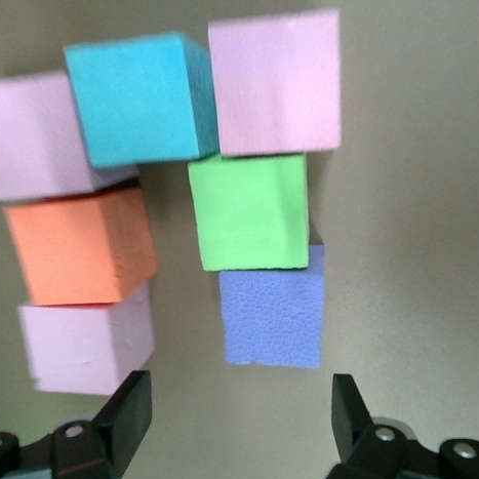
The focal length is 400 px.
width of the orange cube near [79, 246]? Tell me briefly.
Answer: For the orange cube near [79, 246], the width is 8.2 centimetres.
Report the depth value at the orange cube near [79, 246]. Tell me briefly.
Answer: The distance between the lens and the orange cube near [79, 246] is 22.2 centimetres.
